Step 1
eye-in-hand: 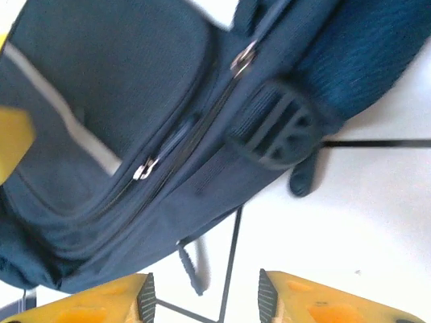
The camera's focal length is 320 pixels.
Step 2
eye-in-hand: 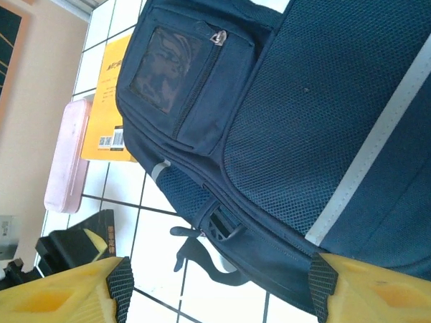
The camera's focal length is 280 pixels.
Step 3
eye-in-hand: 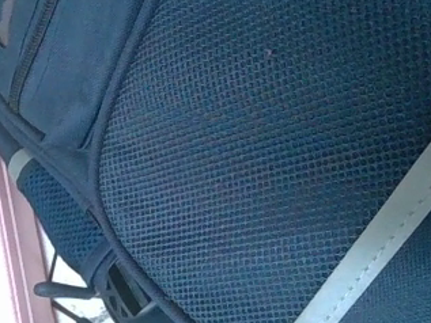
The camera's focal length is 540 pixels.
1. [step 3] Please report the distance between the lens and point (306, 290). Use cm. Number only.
14.9
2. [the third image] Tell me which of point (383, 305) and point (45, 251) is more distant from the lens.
point (45, 251)
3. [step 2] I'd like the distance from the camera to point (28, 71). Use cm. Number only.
57.4
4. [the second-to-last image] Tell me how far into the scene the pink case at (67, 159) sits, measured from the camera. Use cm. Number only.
48.4
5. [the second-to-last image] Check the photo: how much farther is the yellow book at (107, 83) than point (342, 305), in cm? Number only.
40.4
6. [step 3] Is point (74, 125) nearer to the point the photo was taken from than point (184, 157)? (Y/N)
N.
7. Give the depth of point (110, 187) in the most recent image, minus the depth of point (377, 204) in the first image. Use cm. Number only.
4.7
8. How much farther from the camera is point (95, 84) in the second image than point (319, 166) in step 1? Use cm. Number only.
38.1
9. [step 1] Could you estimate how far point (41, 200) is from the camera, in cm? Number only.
21.2
